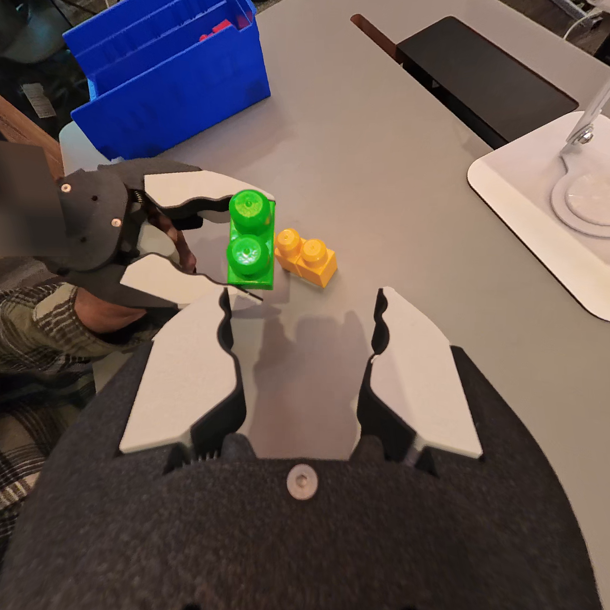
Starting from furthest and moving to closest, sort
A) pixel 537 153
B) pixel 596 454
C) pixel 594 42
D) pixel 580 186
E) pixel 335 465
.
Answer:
pixel 594 42 > pixel 537 153 > pixel 580 186 > pixel 596 454 > pixel 335 465

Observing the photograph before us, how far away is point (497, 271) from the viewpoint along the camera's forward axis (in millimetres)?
272

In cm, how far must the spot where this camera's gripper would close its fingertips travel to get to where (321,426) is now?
17.8

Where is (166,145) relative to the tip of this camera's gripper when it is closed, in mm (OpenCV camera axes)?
(-232, -258, 284)

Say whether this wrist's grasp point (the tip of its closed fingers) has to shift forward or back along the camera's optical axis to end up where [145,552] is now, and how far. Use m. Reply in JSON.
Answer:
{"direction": "back", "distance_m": 0.103}

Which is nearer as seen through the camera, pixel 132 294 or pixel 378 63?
pixel 132 294

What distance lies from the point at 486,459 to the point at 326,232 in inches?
11.79

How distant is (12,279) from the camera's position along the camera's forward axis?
5.025 feet

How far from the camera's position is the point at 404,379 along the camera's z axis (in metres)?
0.075

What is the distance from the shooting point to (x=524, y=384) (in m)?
0.237

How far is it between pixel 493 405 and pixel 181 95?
1.654ft

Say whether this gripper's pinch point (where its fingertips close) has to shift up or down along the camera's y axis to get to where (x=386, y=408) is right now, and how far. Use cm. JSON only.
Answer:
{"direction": "down", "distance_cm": 3.6}

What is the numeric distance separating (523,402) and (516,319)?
0.079 metres

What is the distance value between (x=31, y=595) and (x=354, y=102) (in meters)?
0.505

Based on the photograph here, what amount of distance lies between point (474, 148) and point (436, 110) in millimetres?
83

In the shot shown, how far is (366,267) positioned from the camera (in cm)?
30.3

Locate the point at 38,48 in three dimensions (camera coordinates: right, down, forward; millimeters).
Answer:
(-1569, -1513, 1509)

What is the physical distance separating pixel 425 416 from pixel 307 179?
0.358m

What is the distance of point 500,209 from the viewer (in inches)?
11.32

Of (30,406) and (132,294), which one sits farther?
(30,406)

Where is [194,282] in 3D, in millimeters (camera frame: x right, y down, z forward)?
(-75, -15, 174)

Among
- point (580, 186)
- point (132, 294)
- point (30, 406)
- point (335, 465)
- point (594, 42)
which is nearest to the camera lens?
point (335, 465)

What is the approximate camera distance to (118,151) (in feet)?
1.327

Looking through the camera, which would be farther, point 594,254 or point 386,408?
point 594,254

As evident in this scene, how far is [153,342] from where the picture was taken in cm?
8.7

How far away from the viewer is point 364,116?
1.224 feet

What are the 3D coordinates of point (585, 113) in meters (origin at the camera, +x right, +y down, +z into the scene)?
(0.272, -0.185, 0.248)
